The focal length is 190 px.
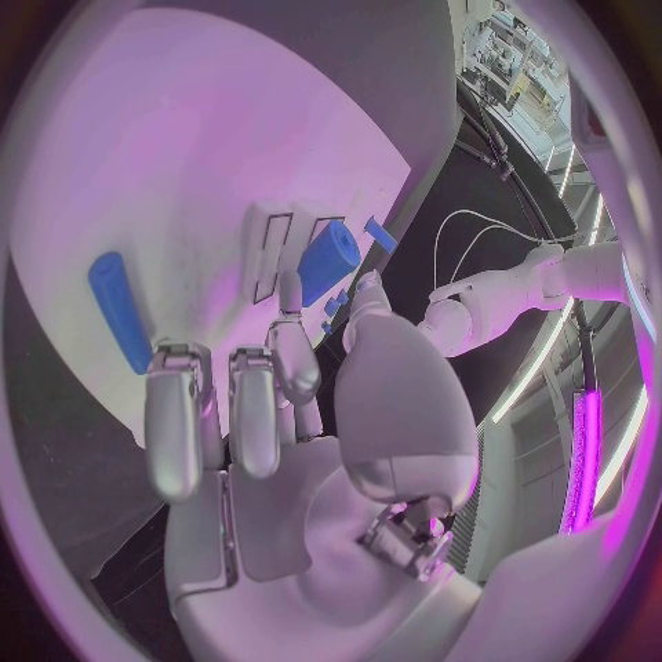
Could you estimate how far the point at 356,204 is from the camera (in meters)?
0.17

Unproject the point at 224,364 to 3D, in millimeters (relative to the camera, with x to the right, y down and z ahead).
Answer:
(-91, 26, 155)

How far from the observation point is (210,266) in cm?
8.9

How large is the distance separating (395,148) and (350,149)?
0.09 m

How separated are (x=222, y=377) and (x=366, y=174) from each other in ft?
0.68

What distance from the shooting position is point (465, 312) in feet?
0.91

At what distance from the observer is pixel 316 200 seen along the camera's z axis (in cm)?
12.4

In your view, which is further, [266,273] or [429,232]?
[429,232]

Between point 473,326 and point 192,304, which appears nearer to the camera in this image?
point 192,304

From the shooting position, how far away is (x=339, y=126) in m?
0.09

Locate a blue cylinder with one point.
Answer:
(328, 258)

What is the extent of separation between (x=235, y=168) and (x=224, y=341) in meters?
0.10

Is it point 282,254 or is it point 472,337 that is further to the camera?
point 472,337

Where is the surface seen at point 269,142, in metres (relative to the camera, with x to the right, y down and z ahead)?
(-0.026, -0.071, 0.069)

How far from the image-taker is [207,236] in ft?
0.25

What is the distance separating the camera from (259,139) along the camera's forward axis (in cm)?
6.5

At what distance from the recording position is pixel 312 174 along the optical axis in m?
0.10

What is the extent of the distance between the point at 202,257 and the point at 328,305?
20.2 centimetres

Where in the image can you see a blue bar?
(120,308)

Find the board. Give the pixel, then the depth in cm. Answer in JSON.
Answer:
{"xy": [207, 153], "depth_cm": 5.2}
